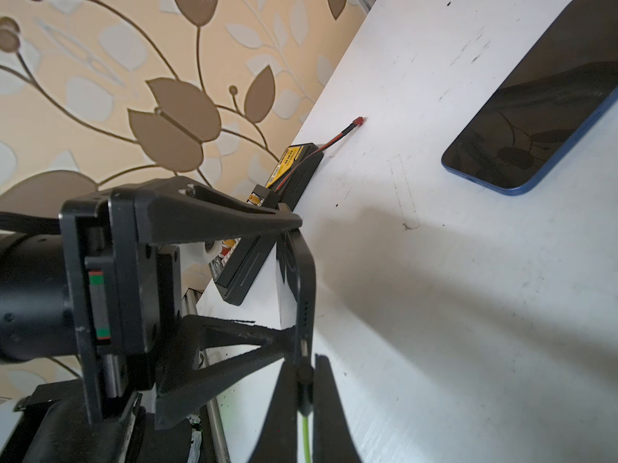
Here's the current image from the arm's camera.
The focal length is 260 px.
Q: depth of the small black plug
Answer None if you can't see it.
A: From the viewpoint of this photo, the small black plug is 8.6 centimeters away.
